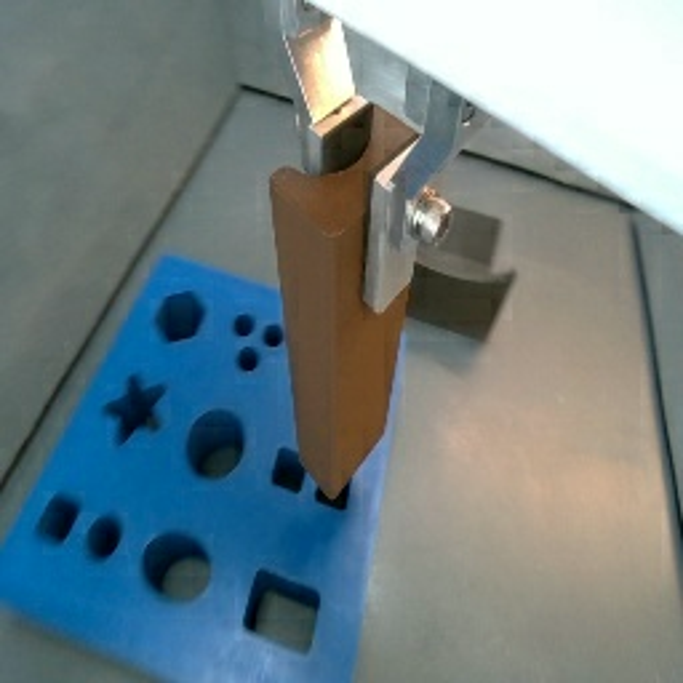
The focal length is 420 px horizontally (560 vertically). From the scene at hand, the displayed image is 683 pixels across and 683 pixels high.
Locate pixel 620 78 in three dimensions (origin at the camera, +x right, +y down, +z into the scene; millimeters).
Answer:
(43, -30, 63)

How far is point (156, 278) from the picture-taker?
0.369 metres

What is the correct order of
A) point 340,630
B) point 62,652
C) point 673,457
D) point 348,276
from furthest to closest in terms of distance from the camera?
point 673,457, point 62,652, point 340,630, point 348,276

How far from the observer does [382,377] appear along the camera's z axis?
200 millimetres

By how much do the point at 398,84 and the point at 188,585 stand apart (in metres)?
0.510

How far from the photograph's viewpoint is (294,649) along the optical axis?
287 millimetres

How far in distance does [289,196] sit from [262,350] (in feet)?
0.712

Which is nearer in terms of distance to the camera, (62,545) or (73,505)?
(62,545)

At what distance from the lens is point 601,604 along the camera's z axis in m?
0.316

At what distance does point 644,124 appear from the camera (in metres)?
0.062

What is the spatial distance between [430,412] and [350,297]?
258 mm

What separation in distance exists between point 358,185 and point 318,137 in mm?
17

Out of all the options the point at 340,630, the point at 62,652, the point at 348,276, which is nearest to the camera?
the point at 348,276

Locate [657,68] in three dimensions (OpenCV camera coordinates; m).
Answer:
(0.047, -0.030, 0.060)

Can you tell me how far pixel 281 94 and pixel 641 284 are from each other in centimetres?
48.9

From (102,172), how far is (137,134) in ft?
0.180

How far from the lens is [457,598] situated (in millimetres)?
312

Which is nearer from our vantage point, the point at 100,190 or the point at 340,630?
the point at 340,630

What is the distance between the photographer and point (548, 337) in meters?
0.428

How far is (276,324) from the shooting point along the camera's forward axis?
1.162 feet

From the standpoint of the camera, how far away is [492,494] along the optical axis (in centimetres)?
35.0

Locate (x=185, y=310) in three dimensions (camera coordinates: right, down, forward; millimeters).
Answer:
(-133, -23, 374)

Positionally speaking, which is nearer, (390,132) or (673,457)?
(390,132)
